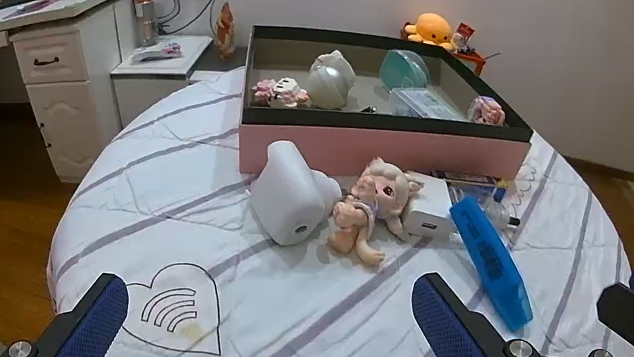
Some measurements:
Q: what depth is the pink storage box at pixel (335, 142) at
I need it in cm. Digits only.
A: 26.8
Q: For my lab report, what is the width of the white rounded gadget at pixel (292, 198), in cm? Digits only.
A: 5.1
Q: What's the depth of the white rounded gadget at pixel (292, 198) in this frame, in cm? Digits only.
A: 21.0
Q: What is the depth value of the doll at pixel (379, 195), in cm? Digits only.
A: 23.0
